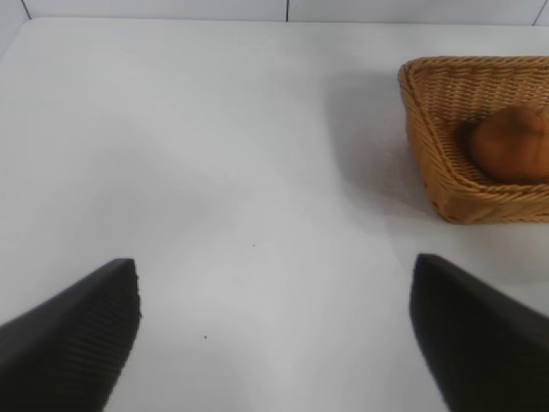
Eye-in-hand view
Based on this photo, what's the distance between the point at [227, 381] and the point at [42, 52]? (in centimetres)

50.2

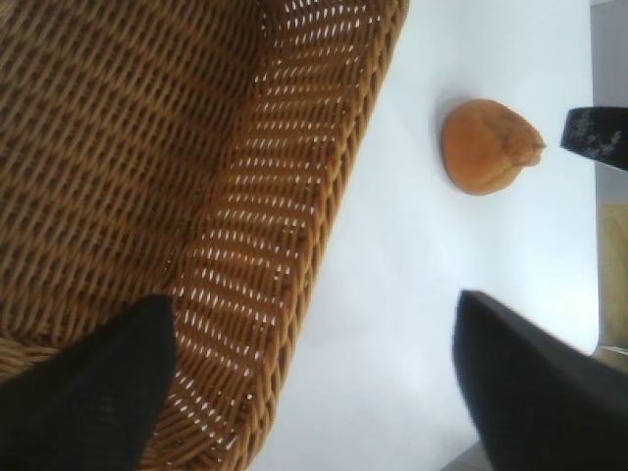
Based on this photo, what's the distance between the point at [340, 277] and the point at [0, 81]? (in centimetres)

24.2

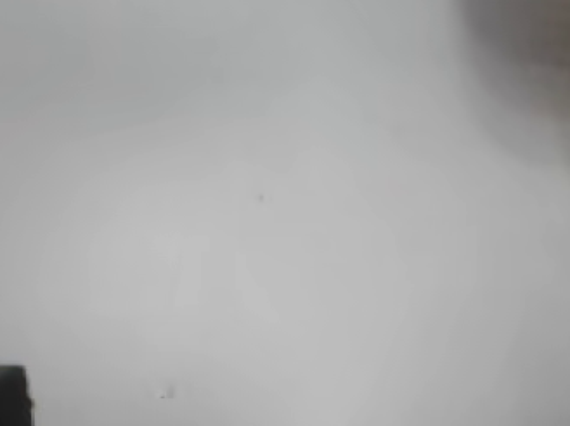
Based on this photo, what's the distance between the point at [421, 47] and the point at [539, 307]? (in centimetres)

13.6

